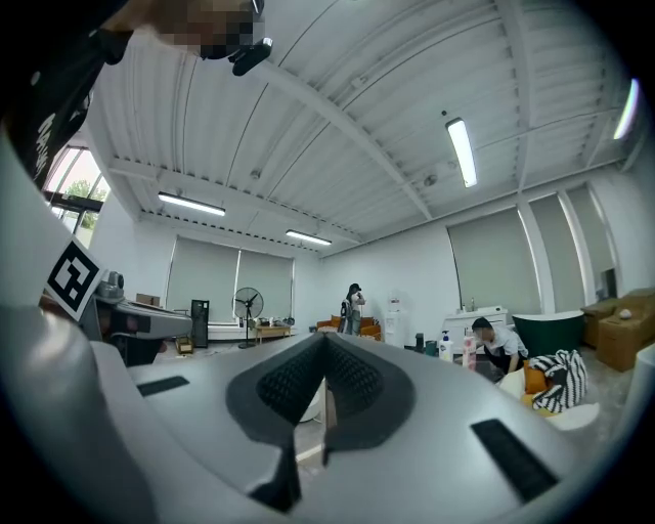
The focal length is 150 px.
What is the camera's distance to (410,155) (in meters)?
1.596

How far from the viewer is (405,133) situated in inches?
51.83

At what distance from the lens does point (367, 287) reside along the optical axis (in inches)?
151.66

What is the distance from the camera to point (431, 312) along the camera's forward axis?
2604 mm

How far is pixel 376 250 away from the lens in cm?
385.9

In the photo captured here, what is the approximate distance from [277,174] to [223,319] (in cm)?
357.8

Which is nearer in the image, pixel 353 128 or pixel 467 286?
pixel 353 128

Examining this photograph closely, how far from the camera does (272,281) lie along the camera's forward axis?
14.345 ft

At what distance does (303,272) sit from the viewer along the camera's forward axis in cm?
501.9

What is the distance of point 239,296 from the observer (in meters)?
3.248

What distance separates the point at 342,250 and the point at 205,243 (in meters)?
3.870

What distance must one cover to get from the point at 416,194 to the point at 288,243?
363.9 cm

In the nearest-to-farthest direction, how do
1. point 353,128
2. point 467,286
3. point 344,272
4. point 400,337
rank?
point 353,128 < point 467,286 < point 400,337 < point 344,272

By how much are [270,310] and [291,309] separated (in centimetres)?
64.7

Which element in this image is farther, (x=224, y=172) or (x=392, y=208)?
(x=392, y=208)

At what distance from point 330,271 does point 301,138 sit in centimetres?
404.7

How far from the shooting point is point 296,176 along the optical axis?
2.022 metres

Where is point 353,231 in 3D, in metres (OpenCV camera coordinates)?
(0.654, -0.675, 3.882)

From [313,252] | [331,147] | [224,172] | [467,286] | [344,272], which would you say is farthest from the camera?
[313,252]

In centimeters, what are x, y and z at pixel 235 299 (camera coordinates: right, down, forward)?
(-216.1, 97.2, 321.1)

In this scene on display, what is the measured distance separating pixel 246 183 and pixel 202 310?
2.681 m

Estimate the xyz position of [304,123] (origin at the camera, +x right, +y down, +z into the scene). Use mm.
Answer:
(-243, -1377, 1260)
